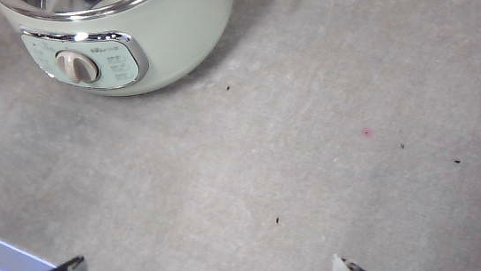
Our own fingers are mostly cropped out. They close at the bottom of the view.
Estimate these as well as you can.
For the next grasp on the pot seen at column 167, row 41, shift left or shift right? left
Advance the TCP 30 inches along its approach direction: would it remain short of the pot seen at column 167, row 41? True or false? false
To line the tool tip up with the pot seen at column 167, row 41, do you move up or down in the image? up
